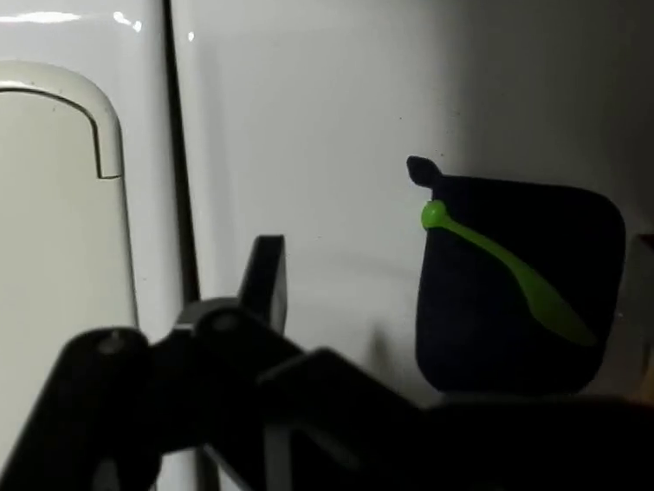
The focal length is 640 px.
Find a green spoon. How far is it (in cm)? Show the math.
Position in the image: (553, 310)
Edge pixels: (425, 204), (594, 344)
Size in the image = sqrt((594 - 425)^2 + (344 - 204)^2) = 219 px
Actual size: about 15.8 cm
Depth = focal length * actual size / size in the image = 640 * 15.8 / 219 = 46.2 cm
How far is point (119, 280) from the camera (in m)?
0.399
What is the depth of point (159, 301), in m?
0.408
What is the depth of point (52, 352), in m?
0.400
